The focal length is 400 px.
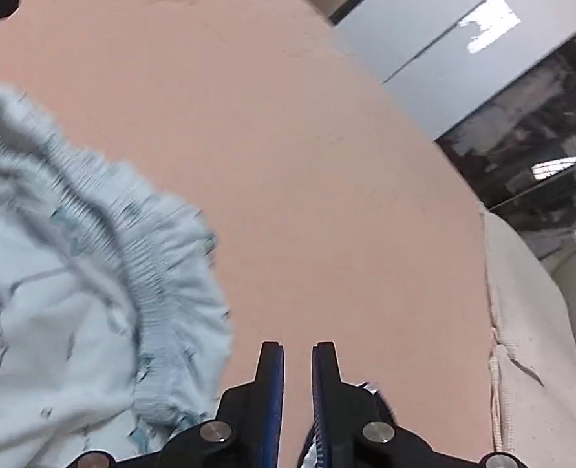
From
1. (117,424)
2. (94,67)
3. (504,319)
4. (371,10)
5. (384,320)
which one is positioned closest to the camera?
(117,424)

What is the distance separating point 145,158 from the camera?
1.023 feet

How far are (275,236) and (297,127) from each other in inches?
8.80

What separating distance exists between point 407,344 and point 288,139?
289 millimetres

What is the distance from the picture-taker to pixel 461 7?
1.525 metres

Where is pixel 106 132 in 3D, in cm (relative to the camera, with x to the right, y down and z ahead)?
(-14.7, -8.3, 29.6)

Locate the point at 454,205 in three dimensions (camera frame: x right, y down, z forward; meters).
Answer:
(0.411, -0.071, 0.931)

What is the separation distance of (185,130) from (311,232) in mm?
167

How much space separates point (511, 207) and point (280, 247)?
1911mm

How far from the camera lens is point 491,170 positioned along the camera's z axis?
184.3 centimetres

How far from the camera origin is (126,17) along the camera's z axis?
0.407 meters

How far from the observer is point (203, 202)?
0.332 m

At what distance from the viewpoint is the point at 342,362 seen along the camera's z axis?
34.1cm

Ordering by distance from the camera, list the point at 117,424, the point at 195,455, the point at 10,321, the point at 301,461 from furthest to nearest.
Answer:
1. the point at 301,461
2. the point at 117,424
3. the point at 10,321
4. the point at 195,455

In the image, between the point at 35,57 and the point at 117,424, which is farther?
the point at 35,57

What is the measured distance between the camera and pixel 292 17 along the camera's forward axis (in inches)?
35.19

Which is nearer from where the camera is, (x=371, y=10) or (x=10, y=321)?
(x=10, y=321)

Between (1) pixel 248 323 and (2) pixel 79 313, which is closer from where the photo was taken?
(2) pixel 79 313

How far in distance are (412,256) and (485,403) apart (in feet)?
0.823

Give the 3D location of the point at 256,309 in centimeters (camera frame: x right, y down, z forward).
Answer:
(-2.4, 5.8, 30.8)

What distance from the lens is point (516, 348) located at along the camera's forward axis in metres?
0.609

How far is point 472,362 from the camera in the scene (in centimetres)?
53.3

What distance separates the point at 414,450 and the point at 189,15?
60.7 centimetres
